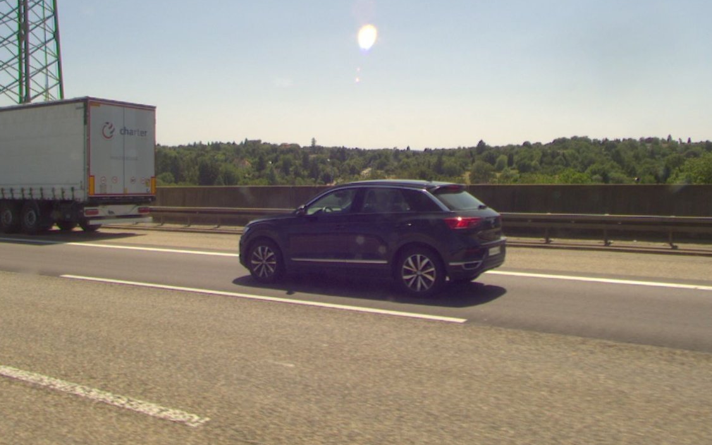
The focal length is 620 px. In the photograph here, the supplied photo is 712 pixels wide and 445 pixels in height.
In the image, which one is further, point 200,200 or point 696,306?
point 200,200

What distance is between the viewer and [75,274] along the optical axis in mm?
10674

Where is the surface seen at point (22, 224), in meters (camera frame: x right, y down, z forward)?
(-10.71, 0.07, 19.66)

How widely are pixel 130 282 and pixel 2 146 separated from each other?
43.0 feet

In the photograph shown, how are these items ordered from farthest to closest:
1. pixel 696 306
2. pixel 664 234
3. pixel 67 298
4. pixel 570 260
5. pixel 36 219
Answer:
pixel 36 219
pixel 664 234
pixel 570 260
pixel 67 298
pixel 696 306

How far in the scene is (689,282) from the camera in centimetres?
982

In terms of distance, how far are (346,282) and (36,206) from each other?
1378cm

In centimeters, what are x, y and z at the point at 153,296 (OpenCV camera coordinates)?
(-278, 97, 850)

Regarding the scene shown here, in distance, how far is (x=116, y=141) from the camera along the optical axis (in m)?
18.0

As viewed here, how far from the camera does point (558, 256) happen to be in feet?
43.7

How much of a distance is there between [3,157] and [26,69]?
5197 cm

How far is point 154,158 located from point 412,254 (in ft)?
43.6

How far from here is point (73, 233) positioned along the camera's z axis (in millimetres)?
19715

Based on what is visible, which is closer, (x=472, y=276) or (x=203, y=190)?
(x=472, y=276)

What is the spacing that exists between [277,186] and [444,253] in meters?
13.1

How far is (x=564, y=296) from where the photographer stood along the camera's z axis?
8496 millimetres

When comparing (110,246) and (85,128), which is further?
(85,128)

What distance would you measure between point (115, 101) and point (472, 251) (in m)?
13.6

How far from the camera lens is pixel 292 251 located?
9322 millimetres

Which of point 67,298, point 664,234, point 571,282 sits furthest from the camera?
point 664,234

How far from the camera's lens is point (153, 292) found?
879 centimetres

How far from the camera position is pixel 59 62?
6929cm

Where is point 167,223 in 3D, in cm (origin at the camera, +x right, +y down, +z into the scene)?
(-672, 3, 2202)
